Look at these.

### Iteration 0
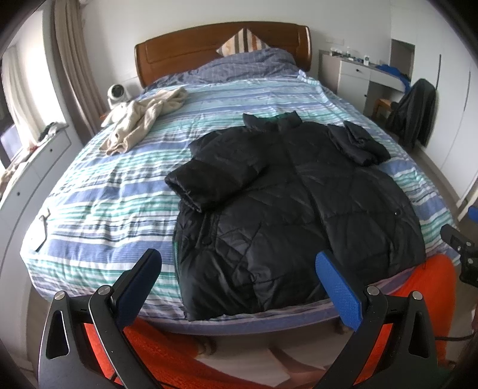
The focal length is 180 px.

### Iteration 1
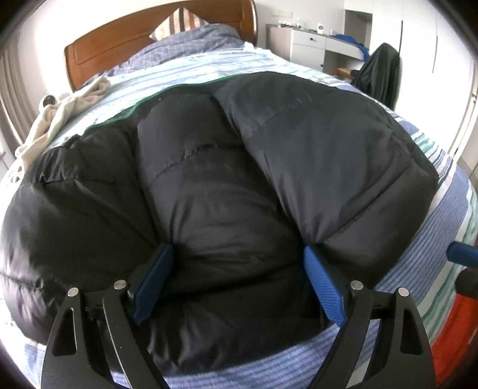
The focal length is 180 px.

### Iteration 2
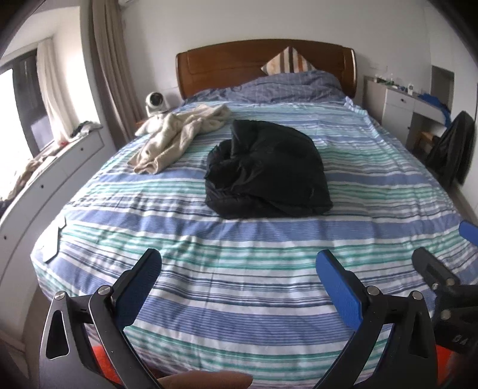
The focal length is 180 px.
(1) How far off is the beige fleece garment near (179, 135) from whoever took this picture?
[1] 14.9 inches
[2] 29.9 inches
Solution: [2] 29.9 inches
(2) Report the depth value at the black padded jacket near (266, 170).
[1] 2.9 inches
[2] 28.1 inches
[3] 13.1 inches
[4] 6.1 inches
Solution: [3] 13.1 inches
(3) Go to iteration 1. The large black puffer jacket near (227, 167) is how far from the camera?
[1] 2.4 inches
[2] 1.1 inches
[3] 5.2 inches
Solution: [3] 5.2 inches
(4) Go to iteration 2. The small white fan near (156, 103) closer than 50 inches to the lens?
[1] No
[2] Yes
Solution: [1] No
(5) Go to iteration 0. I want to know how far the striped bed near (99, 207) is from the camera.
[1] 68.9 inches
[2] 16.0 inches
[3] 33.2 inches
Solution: [2] 16.0 inches
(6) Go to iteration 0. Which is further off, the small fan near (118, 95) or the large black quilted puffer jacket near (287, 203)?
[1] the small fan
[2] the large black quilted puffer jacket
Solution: [1] the small fan
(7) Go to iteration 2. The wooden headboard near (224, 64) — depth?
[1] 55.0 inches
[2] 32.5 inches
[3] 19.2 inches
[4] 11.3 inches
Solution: [1] 55.0 inches
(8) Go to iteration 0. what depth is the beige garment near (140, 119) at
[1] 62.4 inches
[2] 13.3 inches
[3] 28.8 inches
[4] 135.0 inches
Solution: [3] 28.8 inches
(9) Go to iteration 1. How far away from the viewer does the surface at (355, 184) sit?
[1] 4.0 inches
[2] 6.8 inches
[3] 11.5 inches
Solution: [1] 4.0 inches
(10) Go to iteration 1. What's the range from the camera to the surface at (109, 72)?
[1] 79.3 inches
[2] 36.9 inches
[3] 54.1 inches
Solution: [2] 36.9 inches
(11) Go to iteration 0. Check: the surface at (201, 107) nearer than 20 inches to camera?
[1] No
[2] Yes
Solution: [1] No
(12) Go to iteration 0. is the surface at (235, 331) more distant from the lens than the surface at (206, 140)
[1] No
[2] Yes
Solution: [1] No
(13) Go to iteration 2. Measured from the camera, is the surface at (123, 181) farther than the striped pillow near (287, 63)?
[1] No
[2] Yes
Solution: [1] No
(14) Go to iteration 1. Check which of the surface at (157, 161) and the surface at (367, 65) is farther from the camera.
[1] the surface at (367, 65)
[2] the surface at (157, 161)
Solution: [1] the surface at (367, 65)
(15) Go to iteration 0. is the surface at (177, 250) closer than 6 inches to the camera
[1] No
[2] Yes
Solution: [1] No
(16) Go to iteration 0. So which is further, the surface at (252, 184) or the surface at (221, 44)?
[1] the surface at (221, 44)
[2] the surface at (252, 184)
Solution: [1] the surface at (221, 44)
